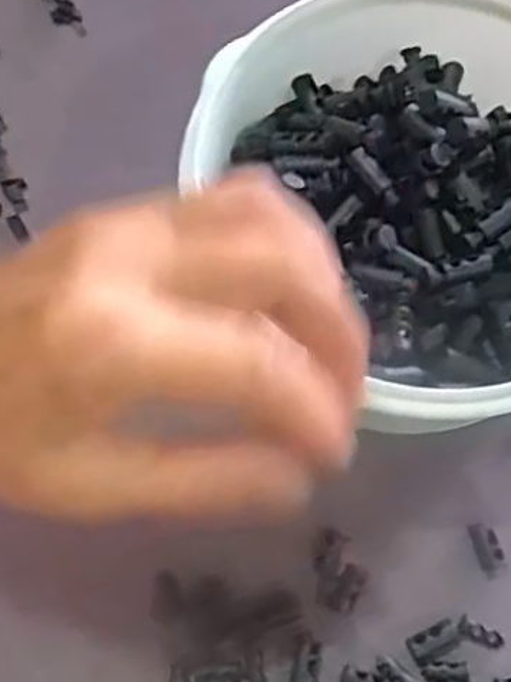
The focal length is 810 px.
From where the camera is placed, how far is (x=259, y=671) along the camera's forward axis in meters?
0.285

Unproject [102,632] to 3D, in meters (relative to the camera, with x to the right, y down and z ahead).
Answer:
(-0.056, 0.107, 0.292)

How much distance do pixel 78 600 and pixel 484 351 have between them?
0.173 m

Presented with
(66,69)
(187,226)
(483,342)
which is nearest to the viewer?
(187,226)

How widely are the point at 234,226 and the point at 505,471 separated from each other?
168 mm

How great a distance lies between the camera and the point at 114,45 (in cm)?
38.4

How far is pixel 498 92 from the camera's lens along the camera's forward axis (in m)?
0.325

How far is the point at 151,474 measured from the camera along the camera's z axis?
8.08 inches

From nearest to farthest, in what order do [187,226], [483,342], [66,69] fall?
1. [187,226]
2. [483,342]
3. [66,69]

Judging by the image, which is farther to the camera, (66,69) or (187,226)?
(66,69)

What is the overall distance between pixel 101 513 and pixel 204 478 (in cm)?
2.9

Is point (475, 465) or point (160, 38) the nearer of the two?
point (475, 465)

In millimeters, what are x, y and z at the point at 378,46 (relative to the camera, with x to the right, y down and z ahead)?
(48, -113, 324)

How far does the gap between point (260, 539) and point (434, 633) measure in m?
0.072

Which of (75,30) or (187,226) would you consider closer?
(187,226)

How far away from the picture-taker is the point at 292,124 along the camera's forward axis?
315 millimetres

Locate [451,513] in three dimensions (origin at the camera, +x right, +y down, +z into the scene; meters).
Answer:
(0.075, 0.067, 0.306)

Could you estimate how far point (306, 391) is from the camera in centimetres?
19.9

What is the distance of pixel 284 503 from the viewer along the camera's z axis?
0.214 metres

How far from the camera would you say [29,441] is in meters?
0.195

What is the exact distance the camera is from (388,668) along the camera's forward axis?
0.927ft
